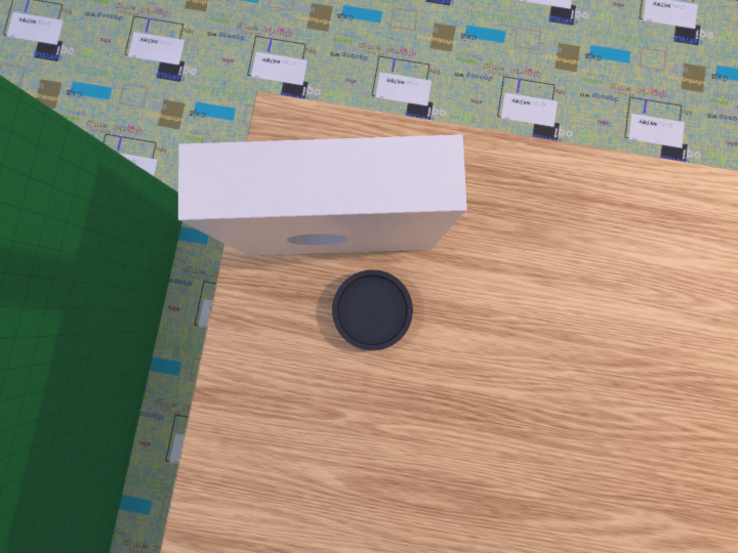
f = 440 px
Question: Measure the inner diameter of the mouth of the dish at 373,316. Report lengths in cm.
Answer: 6.6cm.

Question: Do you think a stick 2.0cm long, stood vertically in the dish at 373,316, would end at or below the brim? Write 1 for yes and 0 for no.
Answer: 0

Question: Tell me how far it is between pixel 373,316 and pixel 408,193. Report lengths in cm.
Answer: 17.4cm.

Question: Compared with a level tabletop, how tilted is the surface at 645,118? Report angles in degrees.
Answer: 0 degrees.

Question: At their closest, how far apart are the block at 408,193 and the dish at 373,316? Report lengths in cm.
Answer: 2.0cm.

